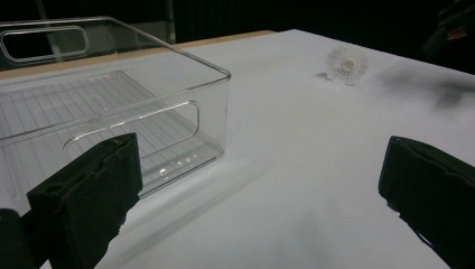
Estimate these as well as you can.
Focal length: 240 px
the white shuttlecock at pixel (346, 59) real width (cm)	6.2
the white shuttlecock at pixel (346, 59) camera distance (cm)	39.4
